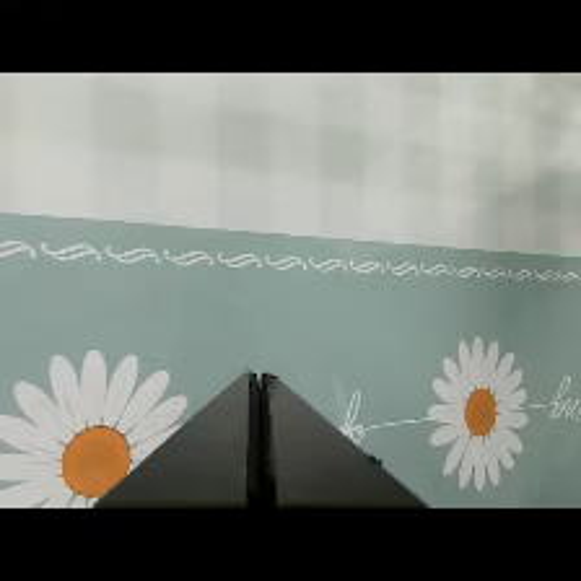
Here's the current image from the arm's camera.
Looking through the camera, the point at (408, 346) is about 46.2 cm away.
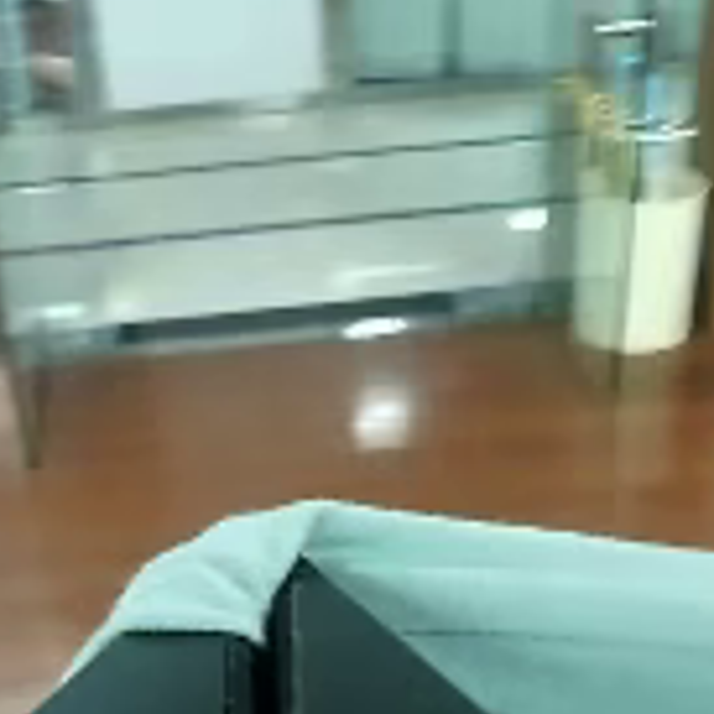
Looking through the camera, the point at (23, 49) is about 137.2 cm away.
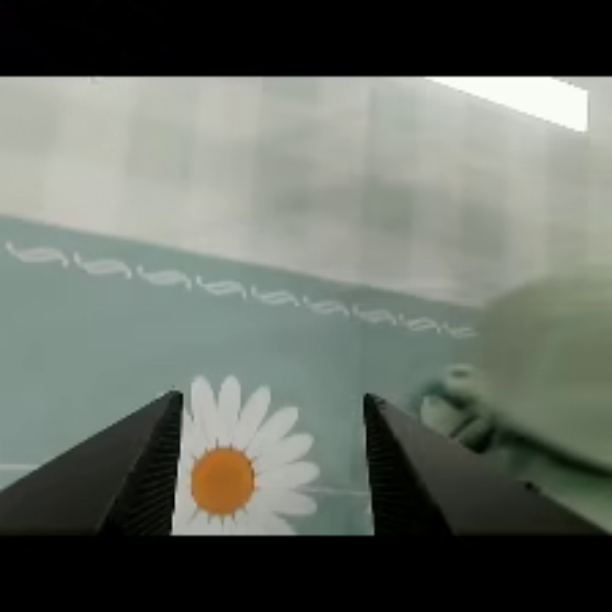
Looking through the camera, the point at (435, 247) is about 45.3 cm away.
